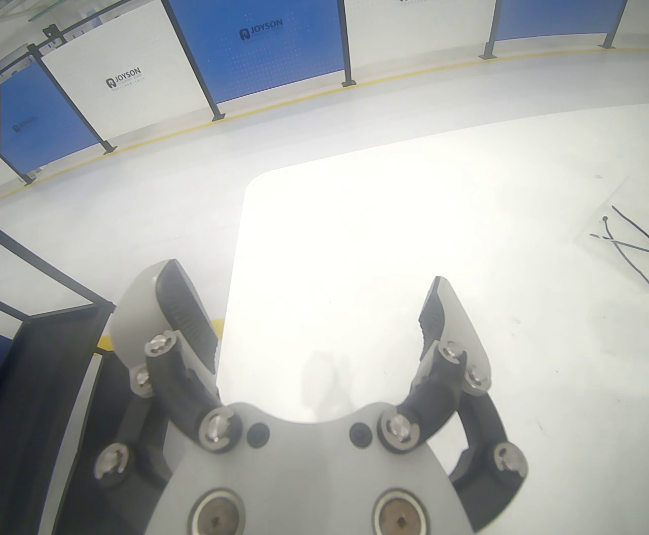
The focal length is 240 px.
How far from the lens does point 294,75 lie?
7.930 ft

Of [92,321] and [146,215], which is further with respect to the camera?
[146,215]

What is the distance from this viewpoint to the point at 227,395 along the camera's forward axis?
23.7 cm

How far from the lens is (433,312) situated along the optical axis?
0.339 feet

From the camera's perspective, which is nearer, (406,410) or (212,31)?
(406,410)

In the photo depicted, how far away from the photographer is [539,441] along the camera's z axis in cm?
16.9

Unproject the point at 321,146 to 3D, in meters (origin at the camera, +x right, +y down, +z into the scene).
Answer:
(0.055, -0.925, 1.833)

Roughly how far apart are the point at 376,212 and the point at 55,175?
4291 millimetres

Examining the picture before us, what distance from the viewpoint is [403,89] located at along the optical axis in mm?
2156

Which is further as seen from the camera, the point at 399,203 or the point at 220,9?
the point at 220,9

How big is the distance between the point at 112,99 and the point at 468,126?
3.387 metres

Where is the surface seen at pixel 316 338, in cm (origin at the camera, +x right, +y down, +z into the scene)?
(0.2, 7.4, 25.3)

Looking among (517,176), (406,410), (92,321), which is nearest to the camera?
(406,410)

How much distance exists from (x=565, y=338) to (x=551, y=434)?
87 millimetres

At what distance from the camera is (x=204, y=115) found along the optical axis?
8.646 feet

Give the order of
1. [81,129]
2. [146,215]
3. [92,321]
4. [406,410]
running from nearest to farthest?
[406,410] → [92,321] → [146,215] → [81,129]

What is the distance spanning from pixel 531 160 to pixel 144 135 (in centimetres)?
361.2

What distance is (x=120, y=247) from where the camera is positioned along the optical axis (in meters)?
1.604

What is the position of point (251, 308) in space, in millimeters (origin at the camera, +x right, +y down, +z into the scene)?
(-75, 49, 292)

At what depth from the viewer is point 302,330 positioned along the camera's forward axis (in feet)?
0.859

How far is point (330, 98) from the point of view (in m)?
2.334

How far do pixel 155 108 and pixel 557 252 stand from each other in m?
3.487

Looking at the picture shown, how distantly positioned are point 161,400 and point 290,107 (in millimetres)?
2859
